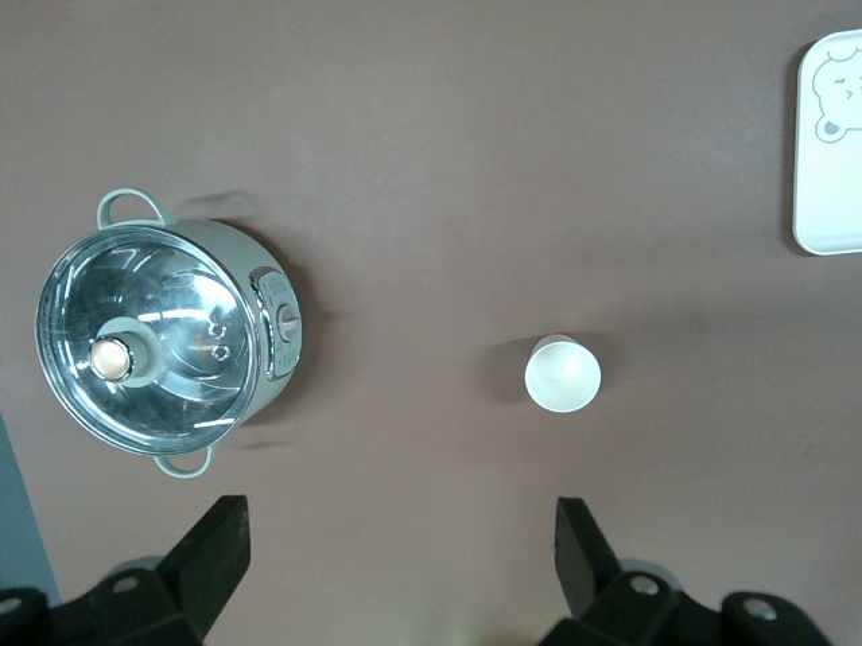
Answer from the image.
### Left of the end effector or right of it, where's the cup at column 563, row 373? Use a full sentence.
The cup at column 563, row 373 lies to the gripper's right.

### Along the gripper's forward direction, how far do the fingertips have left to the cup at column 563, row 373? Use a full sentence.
Moving straight along its axis, the tool tip reaches the level of the cup at column 563, row 373 after 380mm.

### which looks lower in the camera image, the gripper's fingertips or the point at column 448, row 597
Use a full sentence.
In the camera image, the point at column 448, row 597 appears lower than the gripper's fingertips.

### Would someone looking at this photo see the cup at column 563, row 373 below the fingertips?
No.

